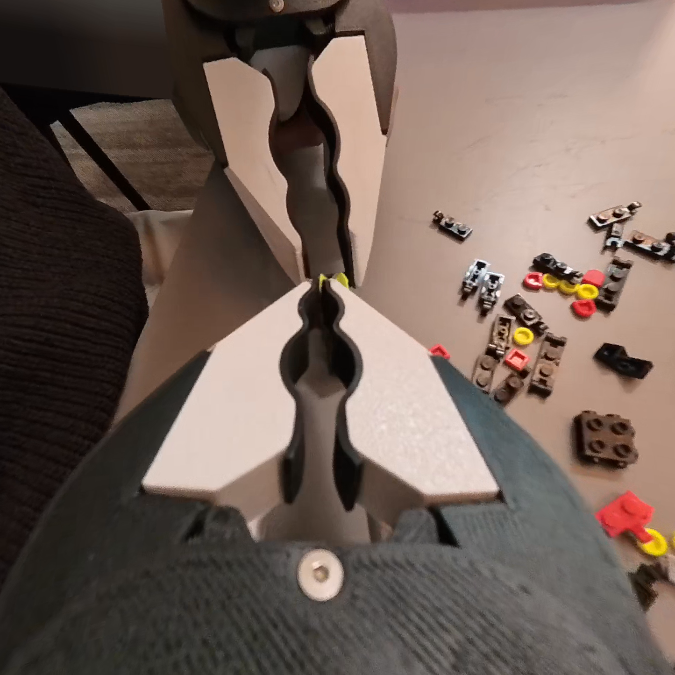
Quick one: depth of the black square brick at (605,439) in centimetres? Tell me briefly.
Answer:
Its depth is about 15.0 centimeters.
What distance is there between the spot at (197,507) and the black square brick at (605,439) in centimetres? Tell me briefly.
Answer:
Estimated: 15.2 centimeters.
From the camera, how far is the spot at (79,400) in centimetres? Tell me briefly.
Answer:
18.1 centimeters or so.
How far away from the viewer does the spot at (518,440) sit in centimetres? Tell me briefly.
Answer:
The camera is 7.6 centimeters from the spot at (518,440).
What distance separates the spot at (98,108) from the spot at (79,400) in centimetres? Tell me briefly.
Answer:
The distance is about 203.0 centimeters.
The spot at (647,39) from the spot at (539,72), distance in centimetres? Tell me briefly.
Answer:
Estimated: 7.0 centimeters.
